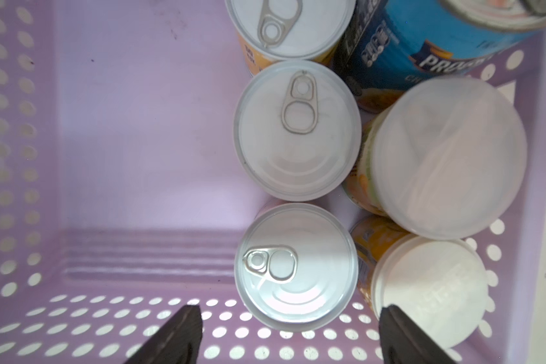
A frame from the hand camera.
How far away along the pointing direction is the blue can at (432, 36) from the gripper fingertips? Tell me briefly.

About 1.9 inches along the axis.

How far away along the pointing direction is the pink can at (295, 266) from the gripper fingertips? Tell me briefly.

About 1.6 inches along the axis.

How far away along the pointing direction is the lavender basket at (94, 340) from the gripper fingertips? Tell me briefly.

About 0.7 inches along the axis.

